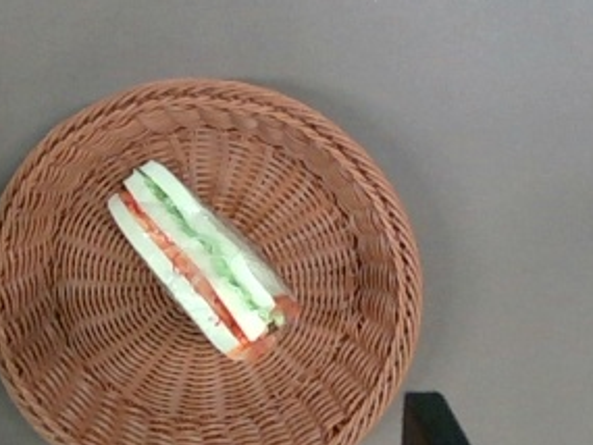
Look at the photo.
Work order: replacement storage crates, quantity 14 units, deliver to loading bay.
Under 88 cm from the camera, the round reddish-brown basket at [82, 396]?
yes
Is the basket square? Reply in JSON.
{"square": false, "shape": "round"}
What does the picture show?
A wrapped sandwich with green and red fillings lies in a round woven reddish-brown basket on a grey surface.
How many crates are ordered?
The work order lists 14 units.
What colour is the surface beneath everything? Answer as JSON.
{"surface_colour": "grey"}
